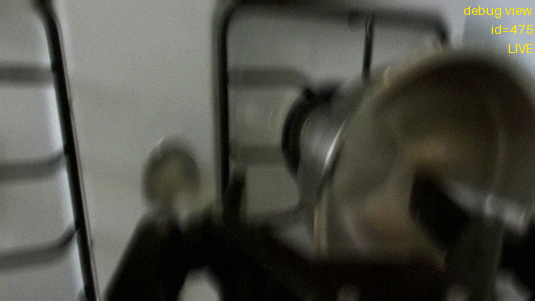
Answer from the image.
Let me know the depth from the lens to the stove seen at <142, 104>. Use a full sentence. In camera coordinates, the stove seen at <142, 104> has a depth of 22.4 centimeters.
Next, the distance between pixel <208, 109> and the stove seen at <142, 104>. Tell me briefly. Pixel <208, 109> and the stove seen at <142, 104> are 4.8 centimeters apart.
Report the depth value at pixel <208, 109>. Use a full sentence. From where the picture was taken, pixel <208, 109> is about 24.2 centimeters away.
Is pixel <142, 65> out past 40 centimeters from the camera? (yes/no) no
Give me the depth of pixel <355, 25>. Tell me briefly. The depth of pixel <355, 25> is 27.6 centimeters.
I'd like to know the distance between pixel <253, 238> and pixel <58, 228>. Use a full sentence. The real-world distance between pixel <253, 238> and pixel <58, 228> is approximately 22.3 centimeters.
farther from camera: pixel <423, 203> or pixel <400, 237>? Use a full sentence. From the camera's viewpoint, the farther of pixel <423, 203> and pixel <400, 237> is pixel <400, 237>.
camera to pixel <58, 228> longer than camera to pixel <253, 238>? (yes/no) yes
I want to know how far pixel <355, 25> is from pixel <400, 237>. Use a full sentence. The actual distance between pixel <355, 25> and pixel <400, 237> is close to 18.7 centimeters.
